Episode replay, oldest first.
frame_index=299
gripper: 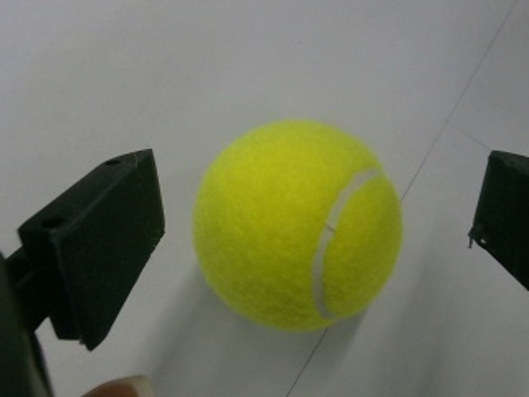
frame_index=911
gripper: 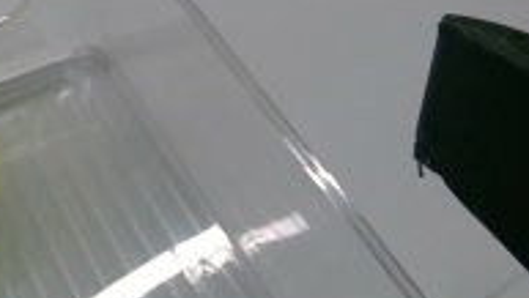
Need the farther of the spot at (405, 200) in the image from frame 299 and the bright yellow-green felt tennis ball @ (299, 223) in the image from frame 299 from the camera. spot at (405, 200) in the image from frame 299
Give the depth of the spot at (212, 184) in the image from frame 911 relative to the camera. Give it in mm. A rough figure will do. 234
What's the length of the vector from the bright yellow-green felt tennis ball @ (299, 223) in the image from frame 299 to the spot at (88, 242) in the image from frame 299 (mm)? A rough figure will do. 44
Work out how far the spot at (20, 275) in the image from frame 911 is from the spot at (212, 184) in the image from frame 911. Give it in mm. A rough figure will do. 79
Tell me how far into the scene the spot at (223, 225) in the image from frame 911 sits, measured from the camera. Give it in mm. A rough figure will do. 226
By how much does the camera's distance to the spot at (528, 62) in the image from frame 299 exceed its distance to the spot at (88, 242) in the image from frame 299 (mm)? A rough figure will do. 117
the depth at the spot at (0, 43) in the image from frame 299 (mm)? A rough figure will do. 169
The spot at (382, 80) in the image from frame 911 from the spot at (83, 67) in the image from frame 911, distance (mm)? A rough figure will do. 138
